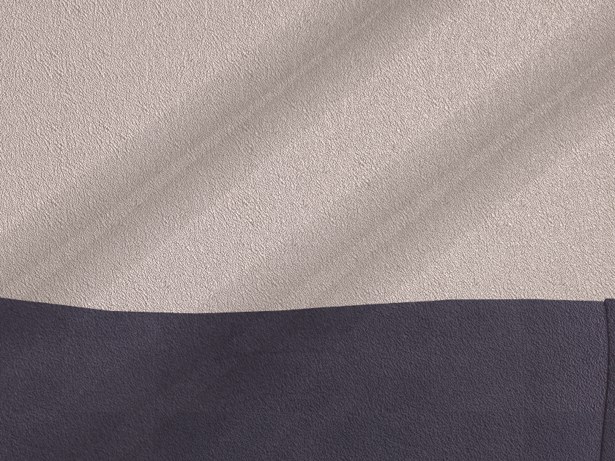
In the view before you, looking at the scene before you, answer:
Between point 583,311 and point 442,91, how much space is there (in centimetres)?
36

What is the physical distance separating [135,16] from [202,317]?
429 millimetres

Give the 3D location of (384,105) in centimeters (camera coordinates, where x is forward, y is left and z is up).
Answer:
(90, -11, 17)

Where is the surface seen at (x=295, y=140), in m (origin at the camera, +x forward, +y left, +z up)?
(0.90, 0.02, 0.13)

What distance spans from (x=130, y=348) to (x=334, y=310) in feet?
0.93

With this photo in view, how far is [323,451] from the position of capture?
0.88m

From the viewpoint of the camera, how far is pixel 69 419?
34.4 inches

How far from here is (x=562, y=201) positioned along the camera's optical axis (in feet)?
2.95

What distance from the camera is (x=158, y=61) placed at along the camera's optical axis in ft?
2.96

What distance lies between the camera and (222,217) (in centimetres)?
90

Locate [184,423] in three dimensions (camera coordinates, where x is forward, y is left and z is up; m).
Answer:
(0.88, 0.17, -0.26)

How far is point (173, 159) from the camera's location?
0.90m

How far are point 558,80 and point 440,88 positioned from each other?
165 millimetres

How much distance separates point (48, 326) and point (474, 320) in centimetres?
58

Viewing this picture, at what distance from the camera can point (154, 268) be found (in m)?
0.90

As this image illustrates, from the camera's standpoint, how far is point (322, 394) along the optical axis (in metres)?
0.88

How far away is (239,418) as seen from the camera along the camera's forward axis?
2.88ft

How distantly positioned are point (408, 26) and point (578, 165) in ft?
1.00
